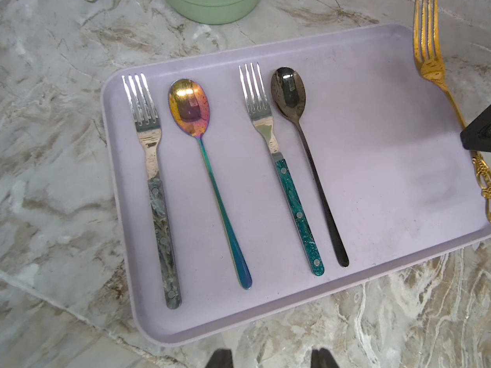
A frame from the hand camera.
**Question:** Scanning the image right to left, which of the black spoon at pixel 288,91 or the rainbow spoon at pixel 189,107 would the arm reach last?
(A) the black spoon
(B) the rainbow spoon
**Answer:** B

**Question:** After rotating the image a quarter turn to the left, would the grey handle at pixel 152,160 sit above or below the black spoon at pixel 288,91?
(A) below
(B) above
**Answer:** A

**Question:** If the robot turns its camera a little to the left, does the grey handle at pixel 152,160 move toward the middle of the view?
(A) no
(B) yes
**Answer:** B

**Question:** Would a gripper entering from the left border of the photo reach the tray at pixel 392,132 sooner than one entering from the right border?
(A) no
(B) yes
**Answer:** A

